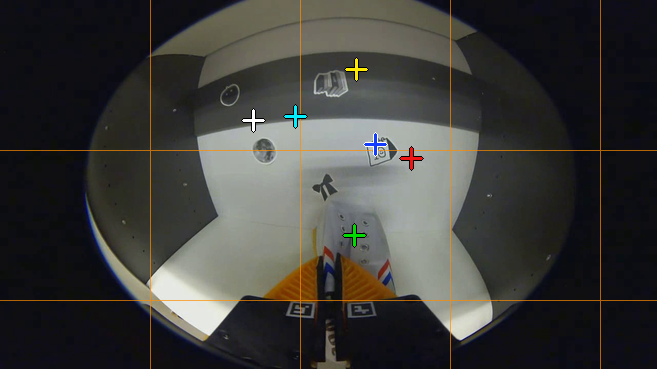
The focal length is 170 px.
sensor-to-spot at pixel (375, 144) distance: 200 mm
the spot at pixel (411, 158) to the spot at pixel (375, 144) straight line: 56 mm
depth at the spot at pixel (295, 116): 197 mm
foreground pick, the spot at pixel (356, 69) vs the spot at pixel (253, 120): the spot at pixel (356, 69)
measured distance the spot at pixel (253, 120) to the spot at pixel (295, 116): 67 mm
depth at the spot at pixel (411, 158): 199 mm
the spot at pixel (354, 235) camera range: 181 mm
